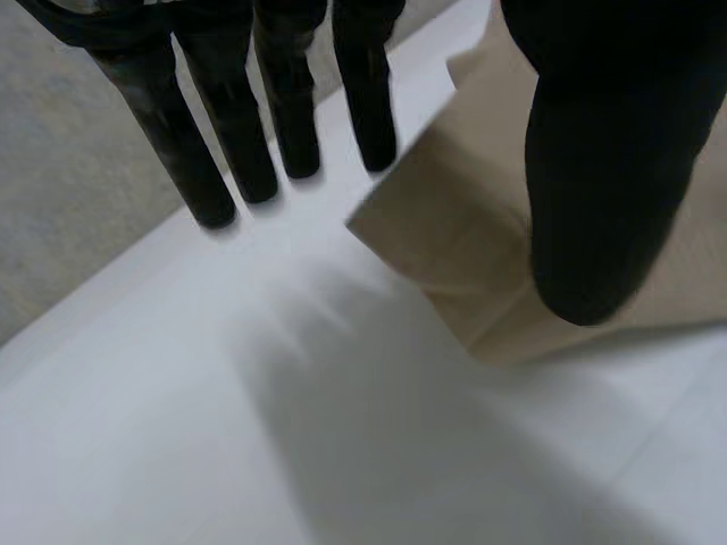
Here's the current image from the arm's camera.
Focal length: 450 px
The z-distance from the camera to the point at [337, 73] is 598 millimetres.
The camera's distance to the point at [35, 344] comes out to 422 millimetres.
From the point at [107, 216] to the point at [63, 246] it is 59 millimetres.
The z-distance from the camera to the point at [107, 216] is 517 millimetres.
